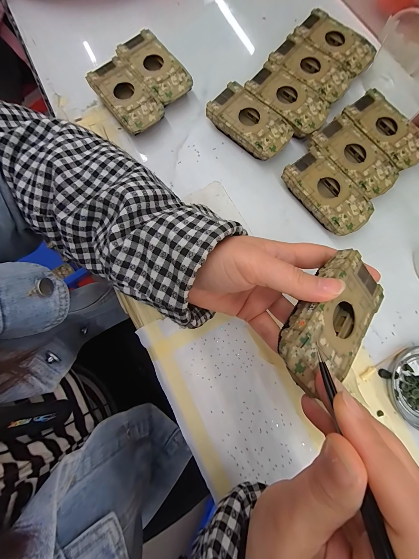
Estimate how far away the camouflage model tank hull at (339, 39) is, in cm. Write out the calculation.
Edges: (306, 18), (369, 66)
True size ≈ 9.9 cm
Size in pixels = √((369 − 306)² + (66 − 18)²) = 79 px
Focal length ≈ 230 px
Distance from the camera = focal length × true size ÷ size in pixels = 230 × 9.9 ÷ 79 = 28.8 cm
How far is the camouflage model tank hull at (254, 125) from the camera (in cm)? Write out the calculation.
Edges: (216, 96), (283, 148)
True size ≈ 9.8 cm
Size in pixels = √((283 − 216)² + (148 − 96)²) = 85 px
Distance from the camera = focal length × true size ÷ size in pixels = 230 × 9.8 ÷ 85 = 26.5 cm
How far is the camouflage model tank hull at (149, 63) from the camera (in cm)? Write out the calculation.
Edges: (130, 39), (183, 96)
True size ≈ 9.6 cm
Size in pixels = √((183 − 130)² + (96 − 39)²) = 78 px
Distance from the camera = focal length × true size ÷ size in pixels = 230 × 9.6 ÷ 78 = 28.3 cm
